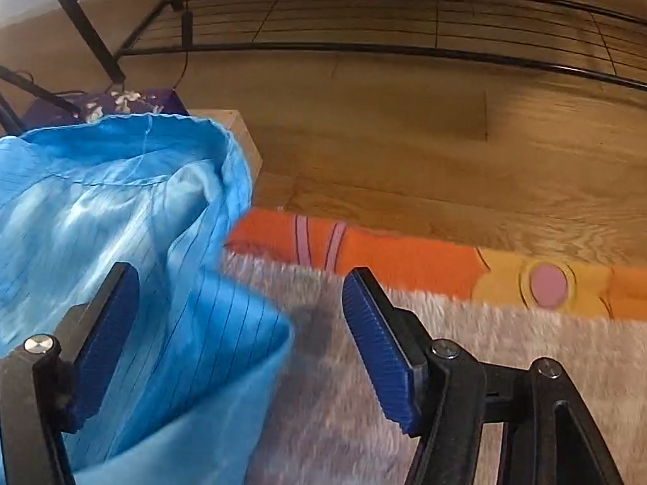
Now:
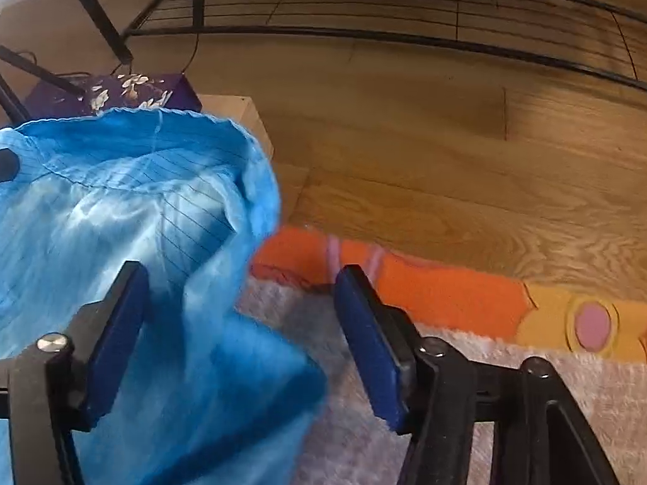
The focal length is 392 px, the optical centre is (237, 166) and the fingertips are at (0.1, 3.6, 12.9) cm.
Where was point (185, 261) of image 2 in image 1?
[170, 234]
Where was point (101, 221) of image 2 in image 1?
[99, 212]
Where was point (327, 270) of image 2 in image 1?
[296, 243]
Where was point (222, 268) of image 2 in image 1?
[201, 236]
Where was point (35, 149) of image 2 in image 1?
[38, 155]
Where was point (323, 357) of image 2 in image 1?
[293, 312]
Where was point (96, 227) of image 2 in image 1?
[95, 217]
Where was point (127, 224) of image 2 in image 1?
[122, 212]
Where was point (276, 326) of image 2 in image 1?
[250, 285]
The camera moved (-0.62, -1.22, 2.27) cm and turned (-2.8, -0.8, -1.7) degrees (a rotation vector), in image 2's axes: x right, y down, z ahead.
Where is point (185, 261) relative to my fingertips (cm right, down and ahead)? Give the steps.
In image 1: (170, 234)
Lens distortion: small
With the camera's turn undone = (170, 234) rotated by (2.8, 0.8, 1.7) degrees = (174, 212)
Parallax in y = 212 - 261 = -49 px
Pixels from centre = 212 - 166 = 46 px
Depth = (focal length · move down - pixels from centre · move ahead) / parallax = (392 · (-1.22) - 46 · 2.27) / (-49) = (-478.24 - 104.42) / (-49) = -582.66 / (-49) = 11.9 cm
Right of the camera = (x - centre x) · depth / focal length = (185 - 237) · 11.9 / 392 = -1.6 cm
Down from the camera = (y - centre y) · depth / focal length = (261 - 166) · 11.9 / 392 = 2.9 cm
From the fingertips = (right, down, depth) - fingertips = (-1.6, 2.9, 11.9) - (0.1, 3.6, 12.9) = (-1.7, -0.7, -1.0) cm
Between the fingers? yes
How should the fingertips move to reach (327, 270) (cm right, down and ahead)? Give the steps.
In image 1: (296, 243)
Lens distortion: small
With the camera's turn undone = (296, 243) rotated by (2.8, 0.8, 1.7) degrees = (299, 225)
Parallax in y = 225 - 270 = -45 px
Pixels from centre = 225 - 166 = 59 px
Depth = (focal length · move down - pixels from centre · move ahead) / parallax = (392 · (-1.22) - 59 · 2.27) / (-45) = (-478.24 - 133.93) / (-45) = -612.17 / (-45) = 13.6 cm
Right of the camera ≈ 3.3 cm
Down from the camera ≈ 3.8 cm
From the fingertips = (right, down, depth) - fingertips = (3.3, 3.8, 13.6) - (0.1, 3.6, 12.9) = (3.2, 0.2, 0.7) cm
Between the fingers? maybe
